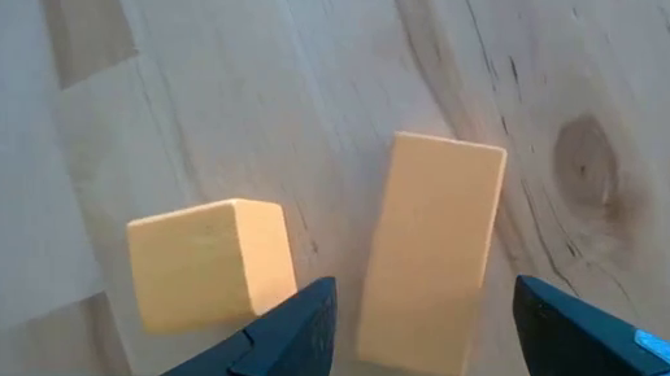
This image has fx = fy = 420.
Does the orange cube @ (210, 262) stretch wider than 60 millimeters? No
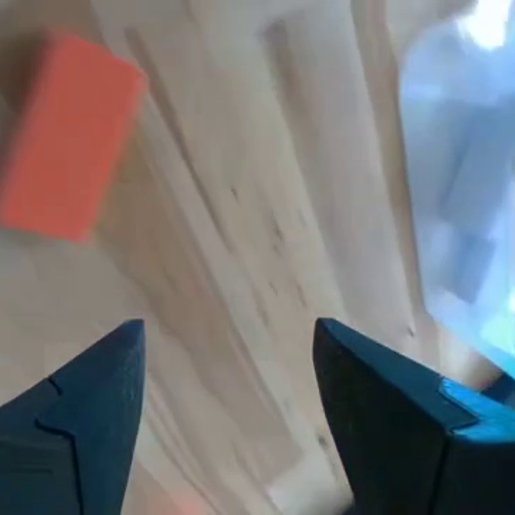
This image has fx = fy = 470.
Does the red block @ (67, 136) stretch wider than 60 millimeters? No
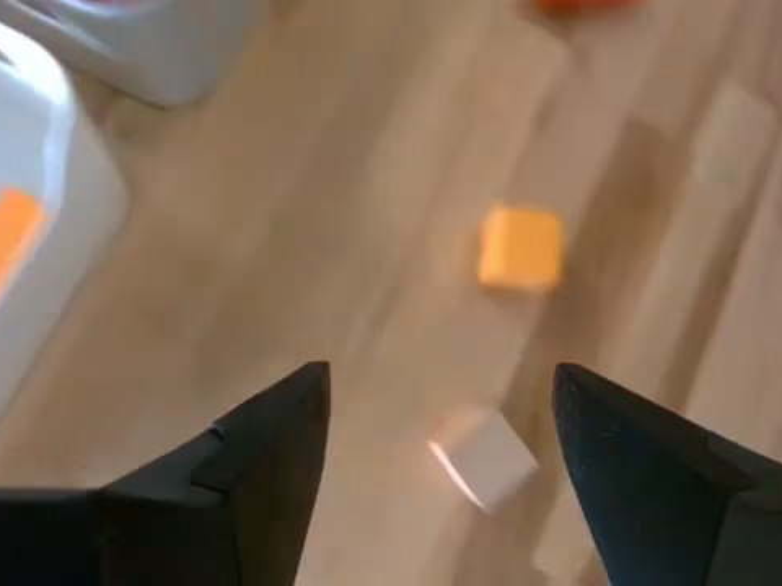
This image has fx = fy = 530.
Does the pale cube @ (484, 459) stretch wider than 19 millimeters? Yes
